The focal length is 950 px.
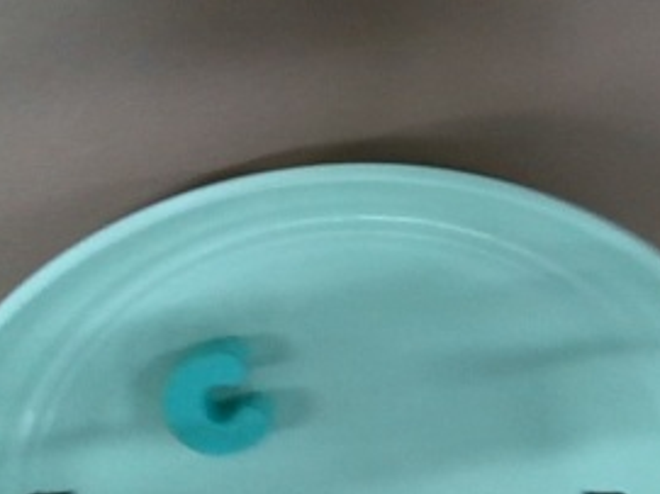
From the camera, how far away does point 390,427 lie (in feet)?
0.712

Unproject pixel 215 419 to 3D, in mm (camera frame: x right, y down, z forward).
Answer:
(-24, 37, 210)

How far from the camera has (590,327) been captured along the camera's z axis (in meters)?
0.203

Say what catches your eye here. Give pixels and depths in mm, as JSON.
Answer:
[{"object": "green plate", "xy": [627, 373], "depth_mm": 208}]

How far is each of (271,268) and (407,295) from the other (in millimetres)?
30

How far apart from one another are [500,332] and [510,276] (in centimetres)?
1.5

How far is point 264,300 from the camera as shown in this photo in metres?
0.203

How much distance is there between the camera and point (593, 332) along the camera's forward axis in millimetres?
204

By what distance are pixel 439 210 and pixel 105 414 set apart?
8.7 cm

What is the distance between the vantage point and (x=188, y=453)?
21.8cm

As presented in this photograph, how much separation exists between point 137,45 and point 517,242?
0.087 meters

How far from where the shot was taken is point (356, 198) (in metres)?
0.183

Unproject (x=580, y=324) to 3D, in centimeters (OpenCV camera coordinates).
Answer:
(5.4, 1.7, 20.3)

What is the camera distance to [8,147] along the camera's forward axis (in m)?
0.198

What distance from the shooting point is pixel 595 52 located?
19.1 centimetres

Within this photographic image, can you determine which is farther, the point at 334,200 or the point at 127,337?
the point at 127,337
